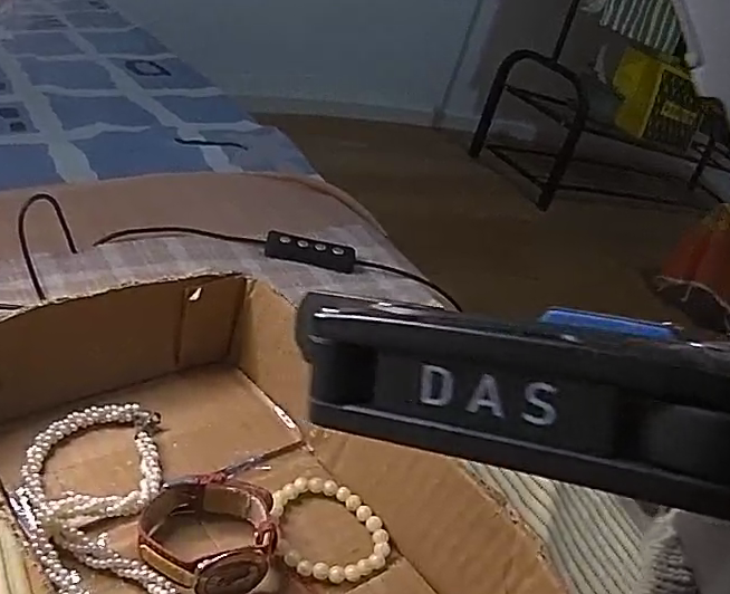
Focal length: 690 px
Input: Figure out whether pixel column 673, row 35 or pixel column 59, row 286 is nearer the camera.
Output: Pixel column 59, row 286.
